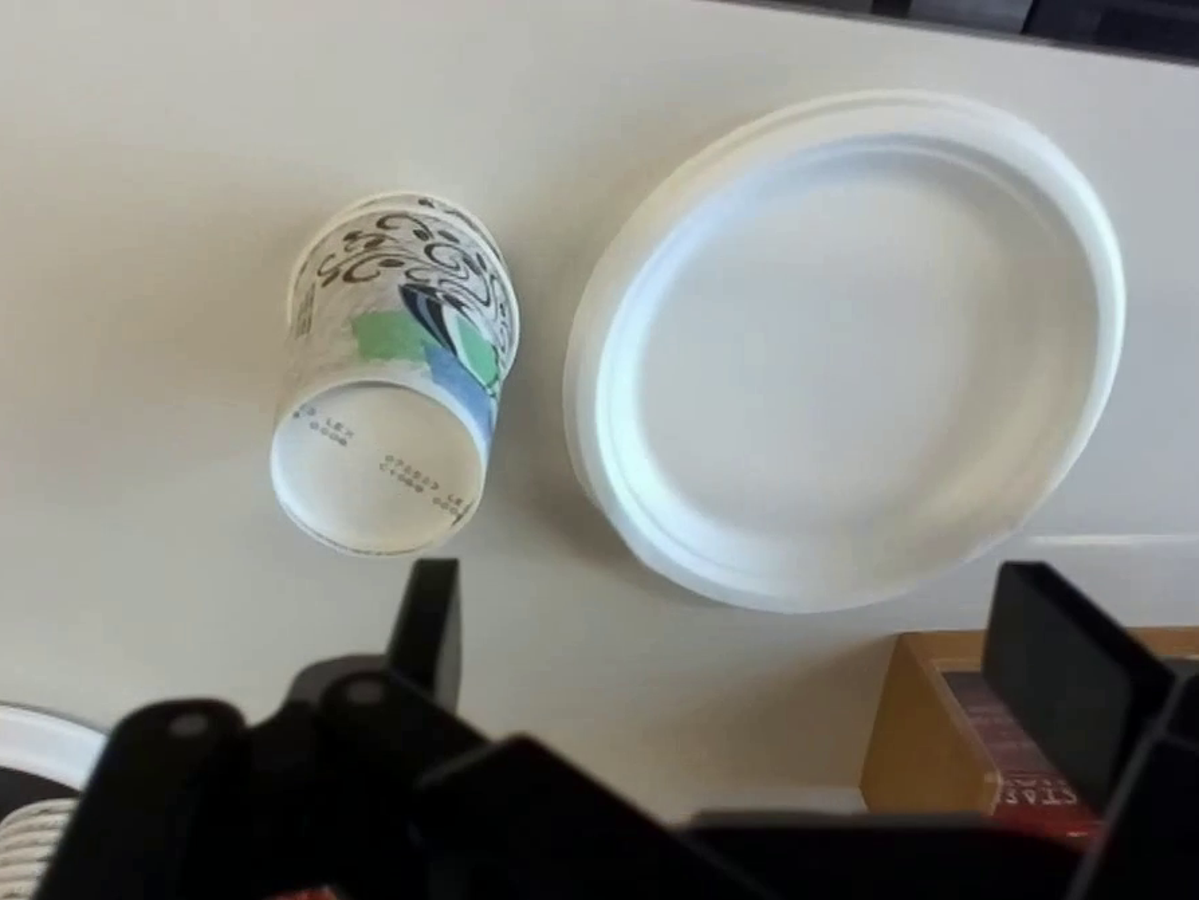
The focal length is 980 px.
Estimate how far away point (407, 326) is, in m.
0.29
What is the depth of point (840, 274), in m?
0.39
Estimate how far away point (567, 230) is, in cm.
37.7
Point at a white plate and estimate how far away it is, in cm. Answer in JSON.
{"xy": [853, 350], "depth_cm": 40.9}
